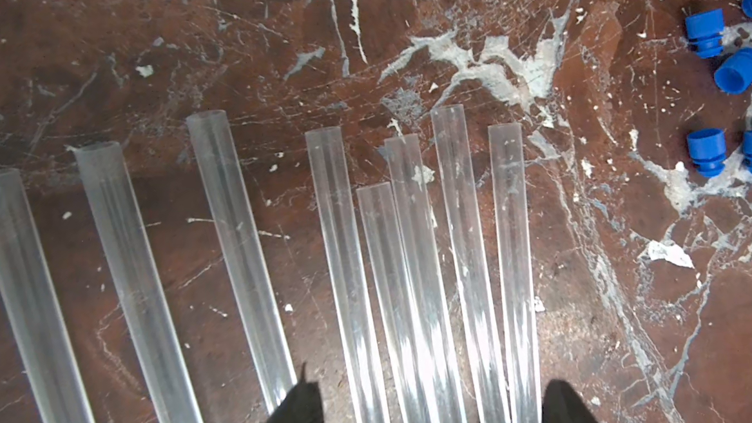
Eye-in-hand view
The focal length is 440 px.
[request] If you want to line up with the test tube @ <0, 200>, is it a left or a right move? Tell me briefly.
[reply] The test tube @ <0, 200>? left.
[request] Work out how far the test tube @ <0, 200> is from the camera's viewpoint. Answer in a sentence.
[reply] The camera is 175 millimeters from the test tube @ <0, 200>.
